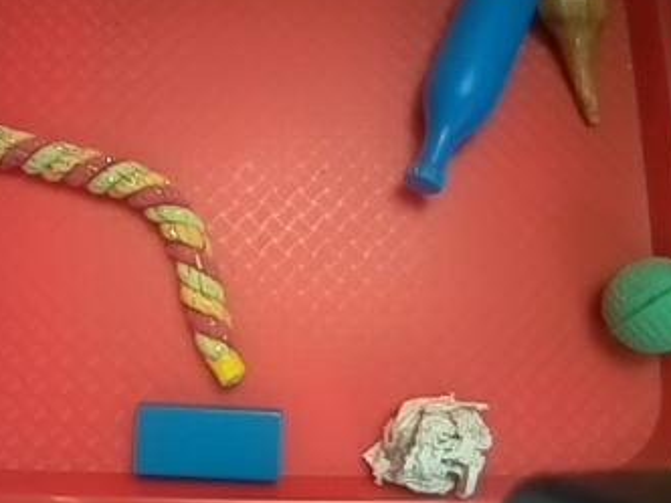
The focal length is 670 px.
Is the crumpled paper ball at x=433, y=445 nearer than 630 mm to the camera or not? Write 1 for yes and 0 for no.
1
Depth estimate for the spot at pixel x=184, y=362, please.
Its depth is about 285 mm.
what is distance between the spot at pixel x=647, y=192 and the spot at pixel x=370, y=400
About 166 mm apart.
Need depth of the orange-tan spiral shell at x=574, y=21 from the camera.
Roughly 323 mm.
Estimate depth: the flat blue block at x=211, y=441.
The depth is 269 mm.
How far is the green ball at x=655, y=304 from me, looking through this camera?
It's about 286 mm away.
